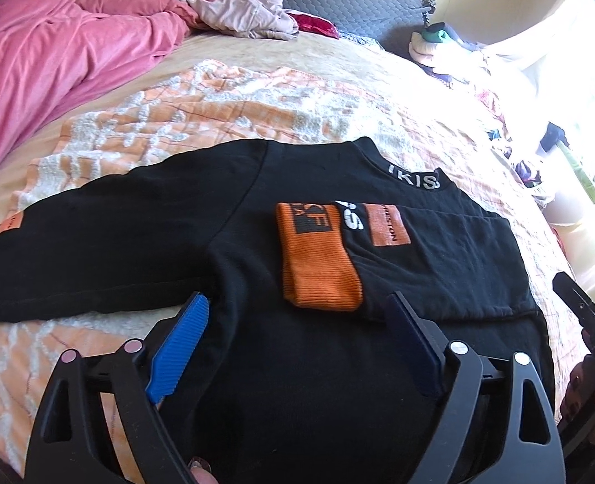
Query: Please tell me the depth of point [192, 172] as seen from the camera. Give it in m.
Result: 0.201 m
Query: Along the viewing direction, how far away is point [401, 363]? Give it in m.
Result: 0.150 m
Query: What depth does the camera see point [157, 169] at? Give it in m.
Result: 0.199 m
